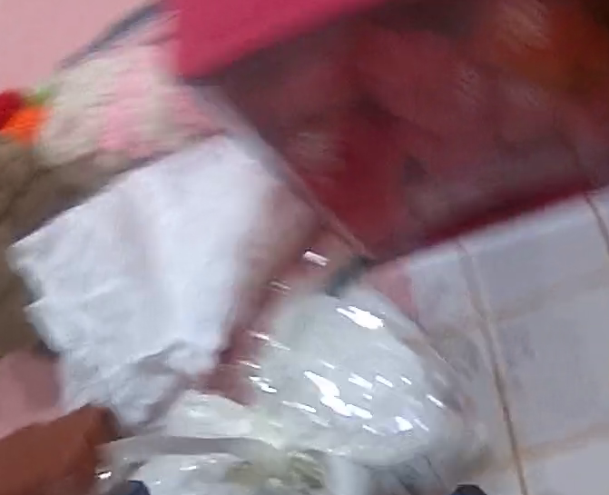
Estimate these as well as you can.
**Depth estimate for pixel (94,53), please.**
16.0 in

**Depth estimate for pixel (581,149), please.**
7.6 in

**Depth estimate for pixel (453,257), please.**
9.2 in

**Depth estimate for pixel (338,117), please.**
7.1 in

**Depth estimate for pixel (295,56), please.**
6.1 in

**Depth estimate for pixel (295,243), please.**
9.9 in

